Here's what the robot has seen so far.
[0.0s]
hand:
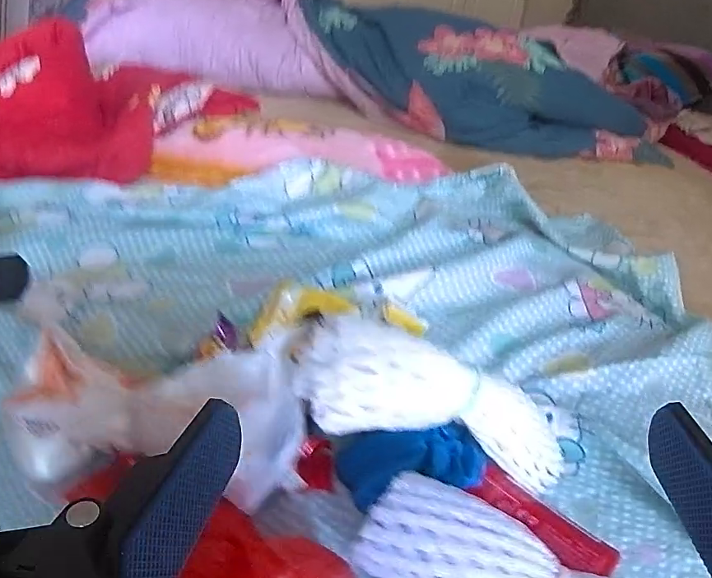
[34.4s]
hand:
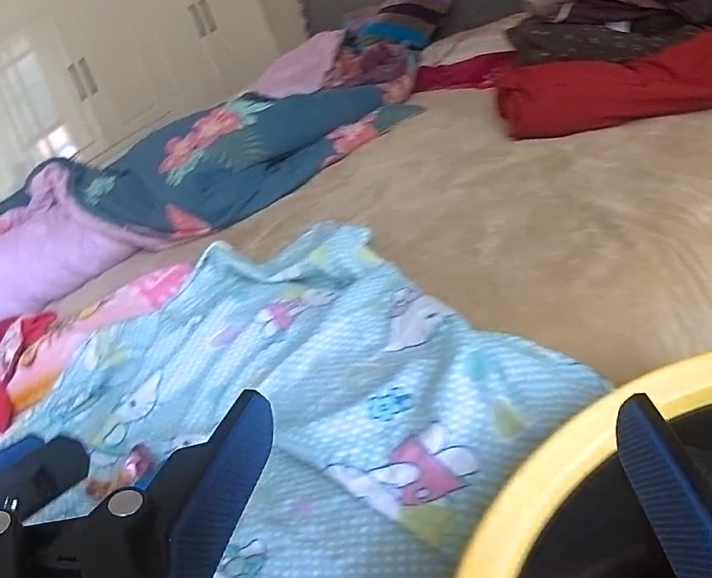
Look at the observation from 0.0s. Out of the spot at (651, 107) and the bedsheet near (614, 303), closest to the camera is the bedsheet near (614, 303).
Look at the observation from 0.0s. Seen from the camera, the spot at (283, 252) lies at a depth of 43.1 cm.
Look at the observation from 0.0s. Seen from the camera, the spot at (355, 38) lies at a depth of 98.1 cm.
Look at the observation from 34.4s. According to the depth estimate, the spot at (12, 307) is 109.5 cm from the camera.
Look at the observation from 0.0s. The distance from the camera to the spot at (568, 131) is 86.1 cm.
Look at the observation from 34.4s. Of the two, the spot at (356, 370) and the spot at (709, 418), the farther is the spot at (356, 370).
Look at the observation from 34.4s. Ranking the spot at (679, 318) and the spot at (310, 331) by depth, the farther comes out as the spot at (310, 331).
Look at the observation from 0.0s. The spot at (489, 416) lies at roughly 20.6 cm from the camera.
